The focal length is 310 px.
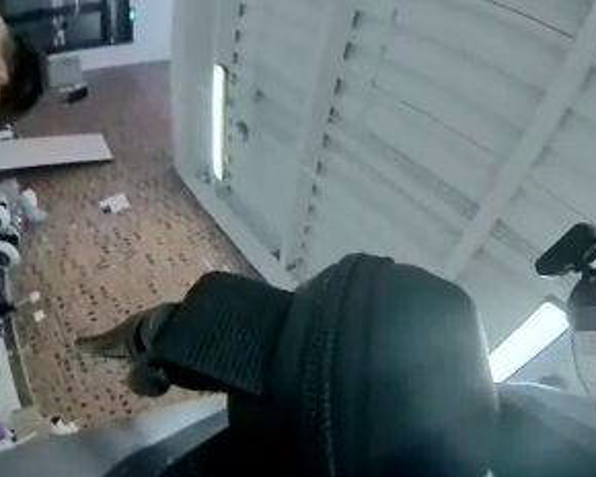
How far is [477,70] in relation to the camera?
1386mm

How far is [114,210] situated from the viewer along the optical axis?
12.148 ft

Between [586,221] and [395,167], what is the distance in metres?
1.293

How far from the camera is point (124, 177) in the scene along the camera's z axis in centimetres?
413.8

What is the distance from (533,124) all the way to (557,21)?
55.0 cm

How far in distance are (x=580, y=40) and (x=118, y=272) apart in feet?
13.165

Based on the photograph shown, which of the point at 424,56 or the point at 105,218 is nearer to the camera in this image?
the point at 424,56

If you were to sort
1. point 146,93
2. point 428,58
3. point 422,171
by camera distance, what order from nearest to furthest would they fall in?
point 428,58 < point 422,171 < point 146,93

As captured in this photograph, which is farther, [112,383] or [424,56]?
[112,383]

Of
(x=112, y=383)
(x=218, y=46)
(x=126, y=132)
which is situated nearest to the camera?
(x=112, y=383)

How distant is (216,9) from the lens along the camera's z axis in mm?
2779

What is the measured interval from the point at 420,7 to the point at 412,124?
74.2 centimetres

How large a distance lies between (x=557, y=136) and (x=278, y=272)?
111.89 inches

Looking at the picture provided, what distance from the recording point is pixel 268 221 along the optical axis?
12.348 ft

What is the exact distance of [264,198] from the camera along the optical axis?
12.029 ft

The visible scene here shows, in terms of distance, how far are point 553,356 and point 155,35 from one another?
974.8 cm

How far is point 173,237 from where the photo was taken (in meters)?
3.585

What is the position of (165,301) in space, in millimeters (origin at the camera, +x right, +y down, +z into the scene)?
(-1283, 589, 2999)

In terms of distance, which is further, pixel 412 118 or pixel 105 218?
pixel 105 218

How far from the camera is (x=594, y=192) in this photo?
1.105 metres

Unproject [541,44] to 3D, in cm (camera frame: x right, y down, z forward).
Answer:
(114.1, -99.7, 106.8)

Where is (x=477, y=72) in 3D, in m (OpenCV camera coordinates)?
(0.943, -0.937, 1.390)

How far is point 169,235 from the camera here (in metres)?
3.595
